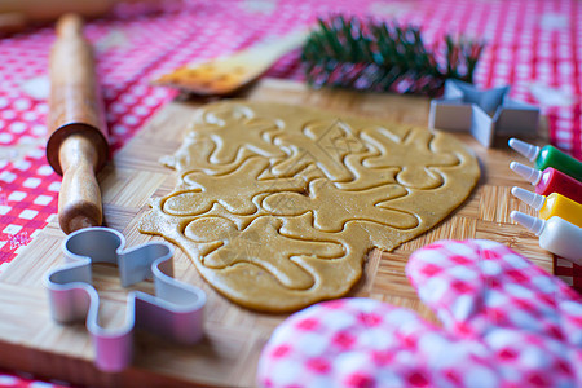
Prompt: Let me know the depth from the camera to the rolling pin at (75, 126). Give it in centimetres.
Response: 76.6 centimetres

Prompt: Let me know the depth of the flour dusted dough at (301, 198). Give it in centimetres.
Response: 72.9 centimetres

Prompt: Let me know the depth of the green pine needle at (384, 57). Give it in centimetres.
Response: 91.8 centimetres

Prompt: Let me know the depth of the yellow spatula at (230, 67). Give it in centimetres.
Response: 95.6 centimetres

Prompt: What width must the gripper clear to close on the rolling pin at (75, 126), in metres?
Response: 0.043 metres

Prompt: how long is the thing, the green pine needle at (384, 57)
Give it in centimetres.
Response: 16.6 centimetres

